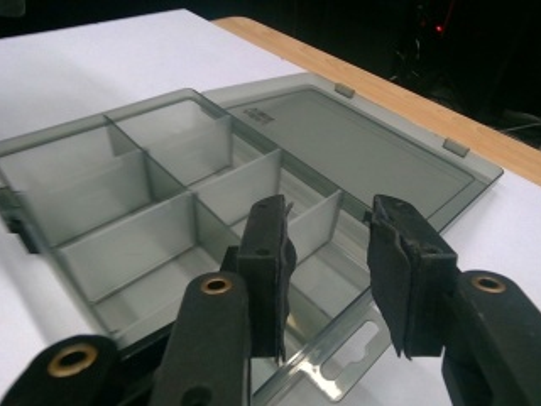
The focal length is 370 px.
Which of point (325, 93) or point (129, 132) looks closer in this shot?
point (129, 132)

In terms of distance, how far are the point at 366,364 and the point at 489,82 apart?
1.592m

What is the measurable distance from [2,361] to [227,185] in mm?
128

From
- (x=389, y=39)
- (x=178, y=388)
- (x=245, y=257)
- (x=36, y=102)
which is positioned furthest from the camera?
(x=389, y=39)

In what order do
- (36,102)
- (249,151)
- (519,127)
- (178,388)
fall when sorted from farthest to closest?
(519,127) → (36,102) → (249,151) → (178,388)

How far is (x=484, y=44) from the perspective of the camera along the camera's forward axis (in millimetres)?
1434

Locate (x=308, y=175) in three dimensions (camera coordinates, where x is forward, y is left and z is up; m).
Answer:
(0.215, -0.023, 0.016)

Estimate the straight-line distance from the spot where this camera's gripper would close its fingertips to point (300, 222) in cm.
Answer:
7.4

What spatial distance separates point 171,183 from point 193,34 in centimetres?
32.7

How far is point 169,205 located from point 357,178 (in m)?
0.147

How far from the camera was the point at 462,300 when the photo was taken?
6.1 cm

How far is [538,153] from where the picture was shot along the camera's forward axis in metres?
0.352

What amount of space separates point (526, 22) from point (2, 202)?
1.594m

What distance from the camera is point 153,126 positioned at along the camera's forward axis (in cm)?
26.6

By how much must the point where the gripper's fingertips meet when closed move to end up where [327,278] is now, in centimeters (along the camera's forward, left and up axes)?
(9.5, -1.5, -3.6)

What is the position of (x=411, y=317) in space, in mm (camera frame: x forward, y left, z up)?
(71, -28, -23)

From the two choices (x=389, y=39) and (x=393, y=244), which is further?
(x=389, y=39)

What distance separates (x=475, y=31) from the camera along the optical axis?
1.496 m

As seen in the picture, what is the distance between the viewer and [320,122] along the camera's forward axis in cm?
32.7

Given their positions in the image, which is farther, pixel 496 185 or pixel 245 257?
pixel 496 185

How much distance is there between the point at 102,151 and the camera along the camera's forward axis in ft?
0.828

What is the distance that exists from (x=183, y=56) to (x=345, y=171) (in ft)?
0.807

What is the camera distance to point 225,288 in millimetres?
66

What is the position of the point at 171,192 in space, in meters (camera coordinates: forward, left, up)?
(0.212, 0.055, 0.006)

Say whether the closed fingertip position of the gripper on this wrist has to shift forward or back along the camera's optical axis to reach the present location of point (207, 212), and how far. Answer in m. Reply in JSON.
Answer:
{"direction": "forward", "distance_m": 0.073}

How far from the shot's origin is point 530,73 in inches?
61.38

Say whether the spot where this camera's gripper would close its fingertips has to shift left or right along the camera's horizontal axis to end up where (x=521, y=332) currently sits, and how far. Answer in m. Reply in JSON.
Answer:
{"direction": "right", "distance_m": 0.021}
